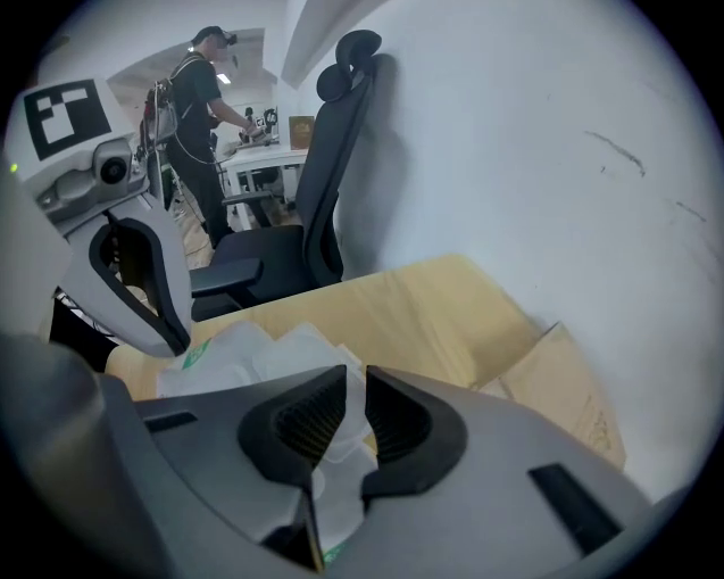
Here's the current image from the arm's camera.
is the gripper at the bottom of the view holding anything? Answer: it doesn't look like it's gripping anything, though there are some clear plastic pieces just past its tips.
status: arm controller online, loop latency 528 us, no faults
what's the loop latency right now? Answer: the loop latency is 528 us.
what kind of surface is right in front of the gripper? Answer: it's a light wooden tabletop.
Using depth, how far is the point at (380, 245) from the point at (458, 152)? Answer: 36.9 cm
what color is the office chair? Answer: the office chair is black.
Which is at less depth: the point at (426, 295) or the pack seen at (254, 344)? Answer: the pack seen at (254, 344)
